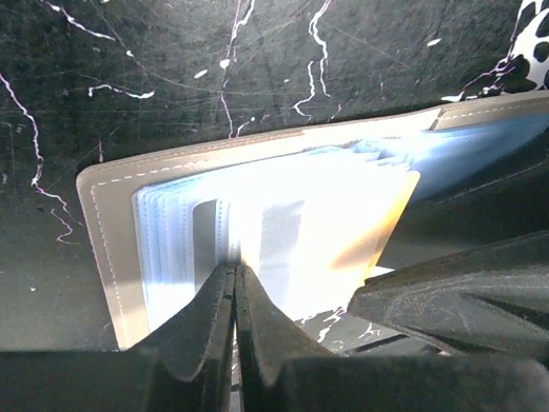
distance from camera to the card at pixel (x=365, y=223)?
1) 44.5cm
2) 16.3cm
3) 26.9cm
2
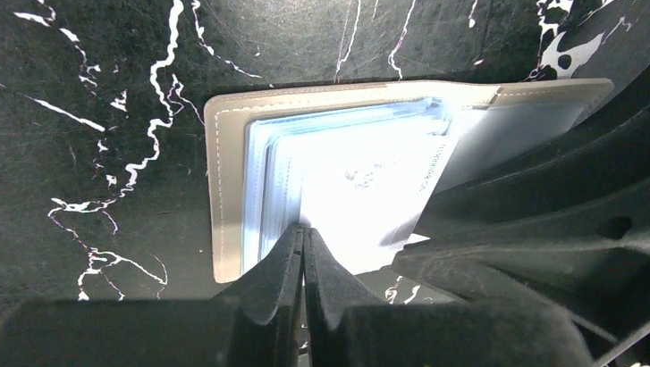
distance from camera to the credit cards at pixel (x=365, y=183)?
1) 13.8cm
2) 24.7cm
1
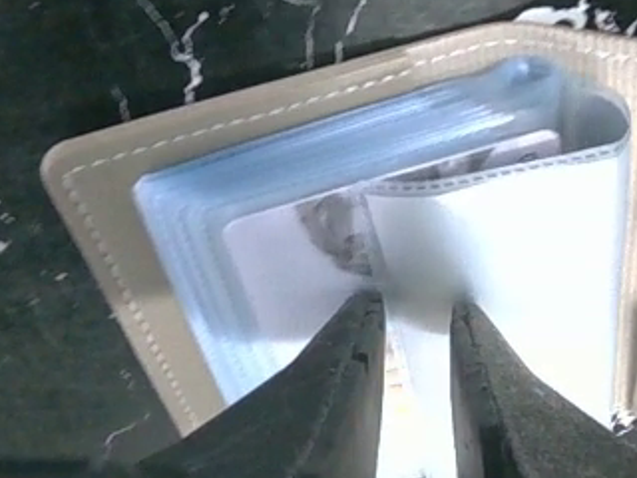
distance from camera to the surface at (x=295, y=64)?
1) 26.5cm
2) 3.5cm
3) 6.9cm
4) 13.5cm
4
